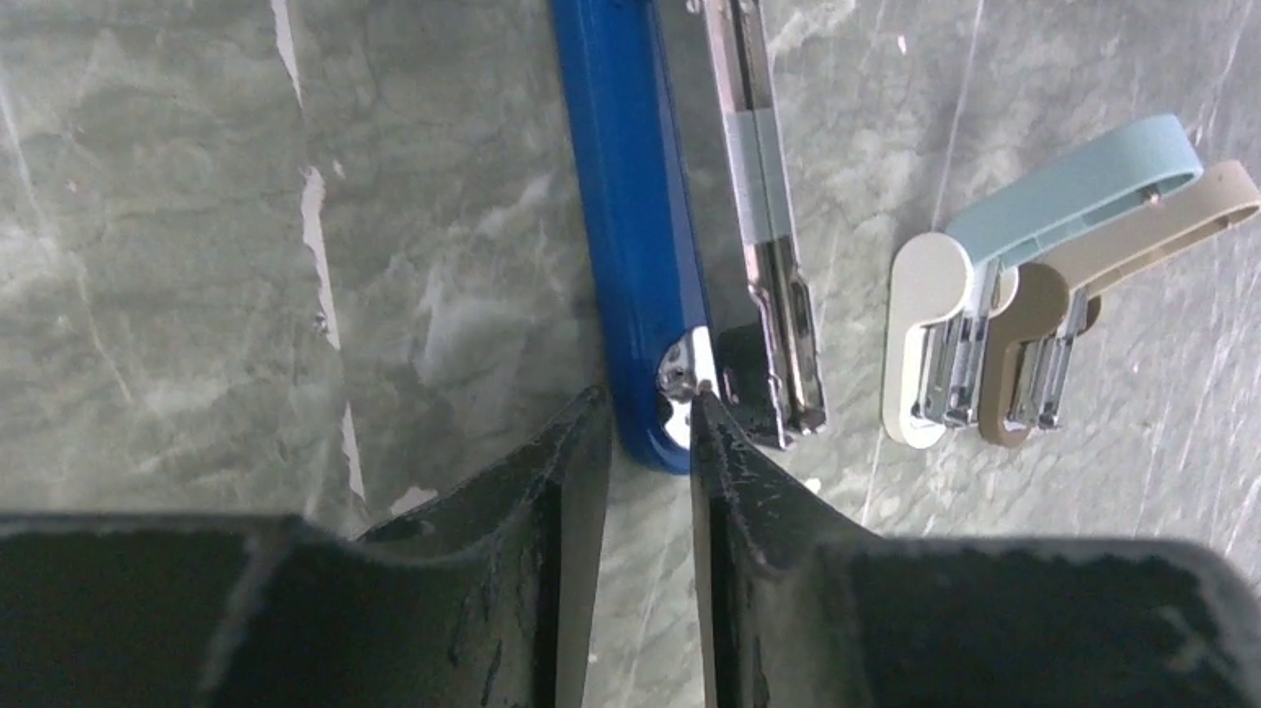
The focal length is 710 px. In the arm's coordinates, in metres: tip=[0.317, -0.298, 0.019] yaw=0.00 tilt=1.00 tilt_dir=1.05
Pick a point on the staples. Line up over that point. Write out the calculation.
Staples: pixel (754, 170)
Going straight down, the gripper lands at: (648, 403)
Offset right in the picture ~ 0.008 m
Offset up in the picture ~ 0.046 m
Picture right, in the arm's axes = (cos(yaw), sin(yaw)) = (cos(0.00), sin(0.00)) = (1.000, 0.000)
Picture up, in the arm's axes = (-sin(yaw), cos(yaw)) = (0.000, 1.000)
Move = offset right * picture right + offset up * picture up = 0.008 * (1.000, 0.000) + 0.046 * (0.000, 1.000) = (0.008, 0.046) m
Goal = tip + move = (0.317, -0.298) + (0.008, 0.046) = (0.325, -0.252) m
Length of the move = sqrt(0.008**2 + 0.046**2) = 0.047 m
Already lined up (within 0.02 m)? 0.047 >= 0.02, so no
